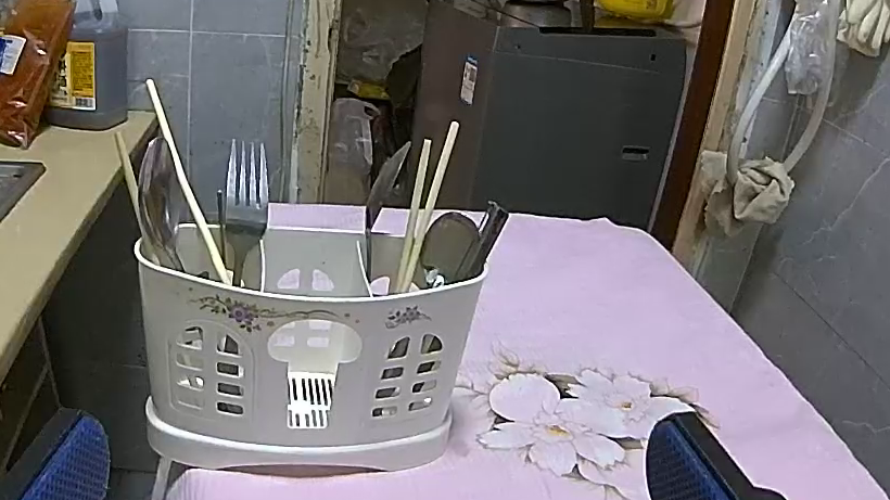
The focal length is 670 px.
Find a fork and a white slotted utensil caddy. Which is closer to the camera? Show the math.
Fork: pixel (246, 165), depth ≈ 38.7 cm
White slotted utensil caddy: pixel (301, 371), depth ≈ 33.9 cm
Comparison: 33.9 < 38.7
Closer to the camera: white slotted utensil caddy
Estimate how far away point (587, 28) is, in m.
1.348
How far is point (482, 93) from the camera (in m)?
1.373
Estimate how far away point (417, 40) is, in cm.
213.3
